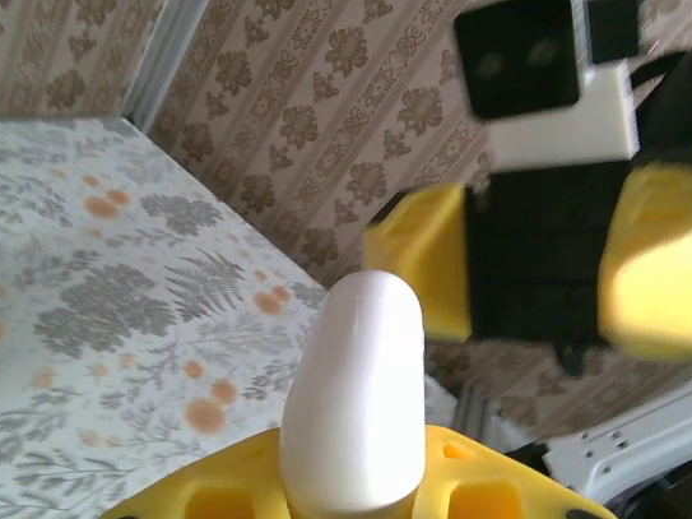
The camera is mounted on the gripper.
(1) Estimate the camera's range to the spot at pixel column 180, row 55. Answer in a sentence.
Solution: Seen from the camera, the spot at pixel column 180, row 55 lies at a depth of 82.5 cm.
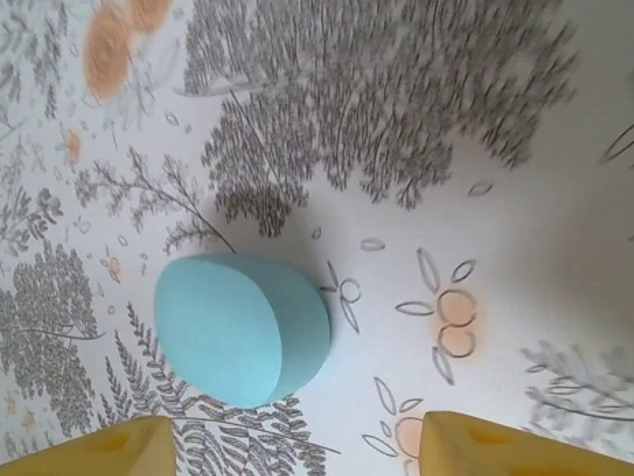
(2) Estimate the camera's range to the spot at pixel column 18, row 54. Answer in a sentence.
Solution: Seen from the camera, the spot at pixel column 18, row 54 lies at a depth of 29.3 cm.
